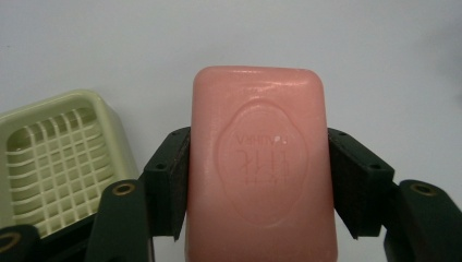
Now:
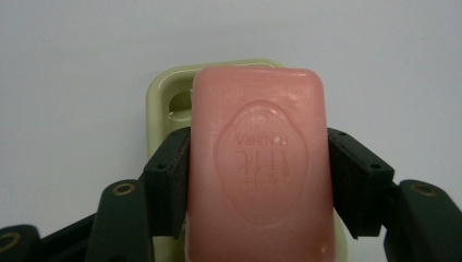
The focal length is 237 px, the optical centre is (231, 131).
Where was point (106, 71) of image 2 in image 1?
out of view
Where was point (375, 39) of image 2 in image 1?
[195, 49]
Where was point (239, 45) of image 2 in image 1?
[81, 80]
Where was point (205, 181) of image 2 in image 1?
moved
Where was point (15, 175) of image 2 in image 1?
out of view
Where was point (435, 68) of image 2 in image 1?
[242, 60]
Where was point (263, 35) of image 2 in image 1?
[101, 67]
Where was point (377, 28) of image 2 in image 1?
[197, 39]
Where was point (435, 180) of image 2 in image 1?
hidden
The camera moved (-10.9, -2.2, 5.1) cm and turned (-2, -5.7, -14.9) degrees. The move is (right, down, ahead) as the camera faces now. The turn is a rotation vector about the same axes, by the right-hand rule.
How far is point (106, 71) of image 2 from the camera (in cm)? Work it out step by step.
In image 1: out of view, so can't triangulate
Depth by eye ~ 16.8 cm
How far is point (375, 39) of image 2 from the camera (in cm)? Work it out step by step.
In image 1: (195, 49)
Lens distortion: small
With the camera's turn undone = (195, 49) rotated by (2, 5.7, 14.9) degrees = (242, 37)
Shift in x = 242 - 375 = -133 px
Pixels from centre = 242 - 231 = 11 px
Depth = (focal length * move right - pixels from centre * move ahead) / shift = (237 * (-10.9) - 11 * 5.1) / (-133) = (-2583.3 - 56.1) / (-133) = -2639.4 / (-133) = 19.8 cm
